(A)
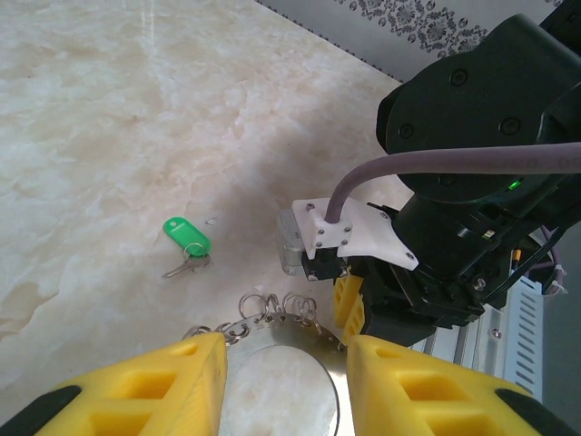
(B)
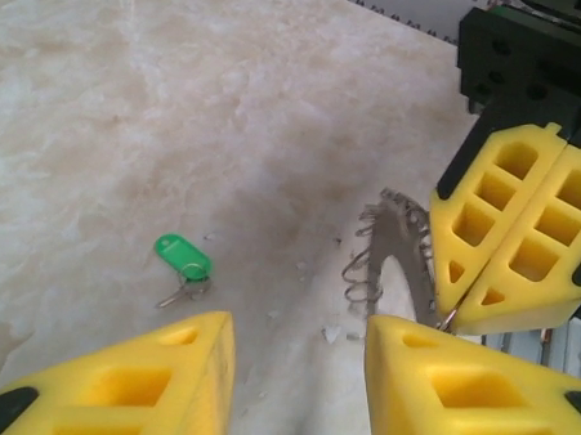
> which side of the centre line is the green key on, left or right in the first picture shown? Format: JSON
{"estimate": "left"}
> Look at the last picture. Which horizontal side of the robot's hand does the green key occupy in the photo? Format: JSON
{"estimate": "left"}
